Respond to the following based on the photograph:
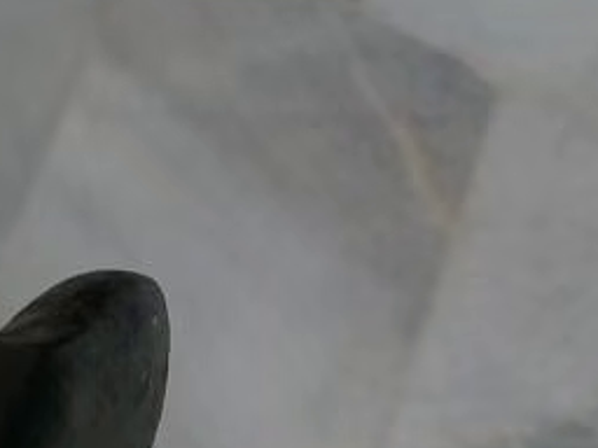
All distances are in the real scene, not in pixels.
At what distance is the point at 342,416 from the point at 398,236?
137 mm

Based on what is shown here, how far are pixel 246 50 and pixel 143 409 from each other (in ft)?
2.164

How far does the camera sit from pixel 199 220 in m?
0.717

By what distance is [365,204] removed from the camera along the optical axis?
70.3cm

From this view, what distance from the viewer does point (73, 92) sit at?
769 millimetres

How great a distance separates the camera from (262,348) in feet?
2.278

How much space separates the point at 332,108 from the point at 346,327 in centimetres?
16.5

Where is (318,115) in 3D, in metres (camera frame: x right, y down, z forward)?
(0.015, -0.082, 0.715)

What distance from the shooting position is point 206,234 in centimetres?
71.4

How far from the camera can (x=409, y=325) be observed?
0.684 m

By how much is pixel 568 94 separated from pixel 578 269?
0.131 m

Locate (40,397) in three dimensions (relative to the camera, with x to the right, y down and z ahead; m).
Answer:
(-0.019, 0.012, 0.069)

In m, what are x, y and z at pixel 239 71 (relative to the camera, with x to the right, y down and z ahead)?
(-0.046, -0.118, 0.736)

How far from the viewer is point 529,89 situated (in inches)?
27.74

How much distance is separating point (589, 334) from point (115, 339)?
25.11 inches

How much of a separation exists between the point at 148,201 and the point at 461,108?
0.247 m

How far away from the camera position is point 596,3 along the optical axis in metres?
0.698

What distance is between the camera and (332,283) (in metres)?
0.693
